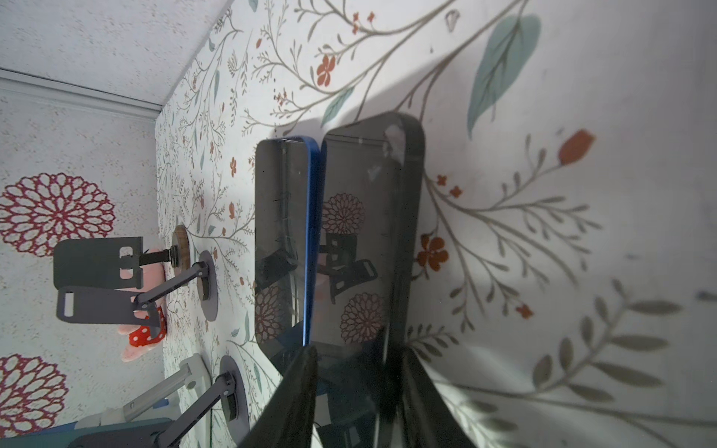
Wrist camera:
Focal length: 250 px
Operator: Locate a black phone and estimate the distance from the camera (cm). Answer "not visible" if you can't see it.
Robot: (360, 232), 10.2 cm
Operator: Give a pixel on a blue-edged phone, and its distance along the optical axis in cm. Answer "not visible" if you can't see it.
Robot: (283, 240), 15.9 cm
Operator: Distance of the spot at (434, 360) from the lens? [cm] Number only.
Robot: 9.6
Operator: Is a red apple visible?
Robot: No.
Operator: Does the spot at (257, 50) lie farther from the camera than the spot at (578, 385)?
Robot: Yes.
